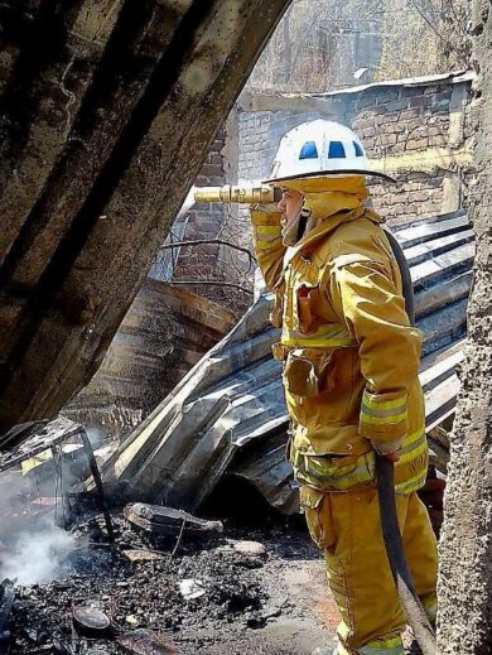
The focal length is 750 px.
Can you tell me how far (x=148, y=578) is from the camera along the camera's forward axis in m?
4.82

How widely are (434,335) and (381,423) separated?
4.10 metres

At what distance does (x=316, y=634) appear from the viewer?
4.33m

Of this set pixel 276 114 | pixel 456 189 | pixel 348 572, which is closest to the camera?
pixel 348 572

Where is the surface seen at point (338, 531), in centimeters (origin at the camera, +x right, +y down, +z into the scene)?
(47, 103, 370)

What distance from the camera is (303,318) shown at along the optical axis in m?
3.69

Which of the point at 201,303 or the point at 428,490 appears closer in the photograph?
the point at 428,490

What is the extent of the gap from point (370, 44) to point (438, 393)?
28.2 meters

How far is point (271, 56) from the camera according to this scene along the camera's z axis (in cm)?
3083

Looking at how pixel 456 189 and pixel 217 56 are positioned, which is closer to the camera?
pixel 217 56

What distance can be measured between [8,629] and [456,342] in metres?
4.97

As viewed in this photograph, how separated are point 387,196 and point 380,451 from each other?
8116 millimetres

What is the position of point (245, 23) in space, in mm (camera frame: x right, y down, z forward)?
(-11, -843, 2285)

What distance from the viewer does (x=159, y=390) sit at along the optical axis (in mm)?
8687

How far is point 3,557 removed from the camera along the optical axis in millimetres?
4909

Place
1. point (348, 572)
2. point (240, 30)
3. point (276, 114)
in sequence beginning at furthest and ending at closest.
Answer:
point (276, 114), point (348, 572), point (240, 30)

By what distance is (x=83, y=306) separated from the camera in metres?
2.72

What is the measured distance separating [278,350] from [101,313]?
1.36 meters

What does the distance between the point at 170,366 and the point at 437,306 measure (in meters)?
3.07

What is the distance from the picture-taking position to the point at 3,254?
2479mm

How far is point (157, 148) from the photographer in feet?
7.99

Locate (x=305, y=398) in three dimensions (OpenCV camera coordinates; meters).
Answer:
(0.29, 0.36, 3.76)

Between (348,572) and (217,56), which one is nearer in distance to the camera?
(217,56)
